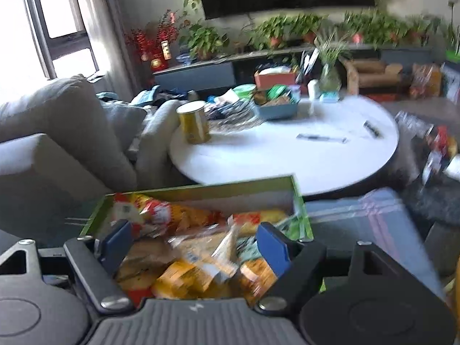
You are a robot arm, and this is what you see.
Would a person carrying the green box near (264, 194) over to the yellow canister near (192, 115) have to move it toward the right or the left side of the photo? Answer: left
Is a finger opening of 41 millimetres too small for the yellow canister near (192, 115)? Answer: yes
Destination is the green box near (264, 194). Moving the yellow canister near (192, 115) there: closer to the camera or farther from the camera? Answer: closer
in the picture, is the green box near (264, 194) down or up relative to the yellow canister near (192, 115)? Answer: down
